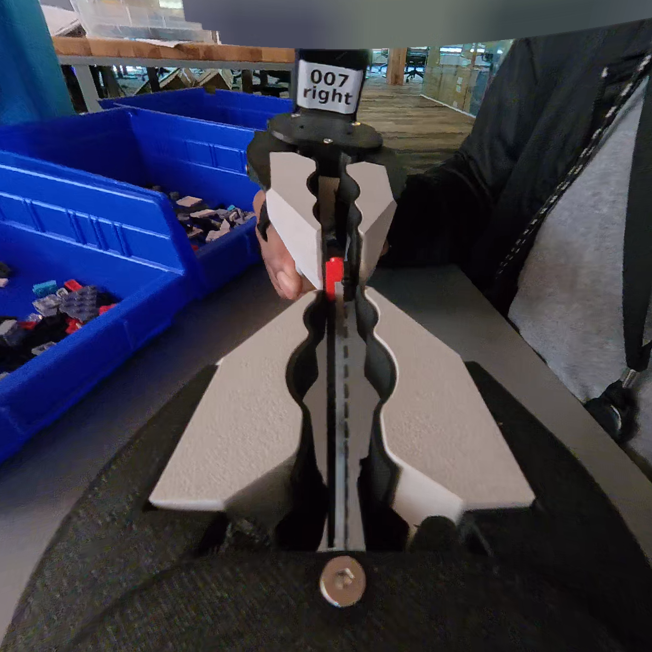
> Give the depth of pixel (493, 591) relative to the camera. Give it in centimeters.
4.8 cm
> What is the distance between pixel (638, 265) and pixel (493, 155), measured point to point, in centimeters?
20.9 cm
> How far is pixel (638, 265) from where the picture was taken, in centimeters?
20.6 cm
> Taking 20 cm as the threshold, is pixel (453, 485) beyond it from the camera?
No
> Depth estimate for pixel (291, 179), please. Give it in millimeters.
194 mm
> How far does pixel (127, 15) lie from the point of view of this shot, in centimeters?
127.1 cm
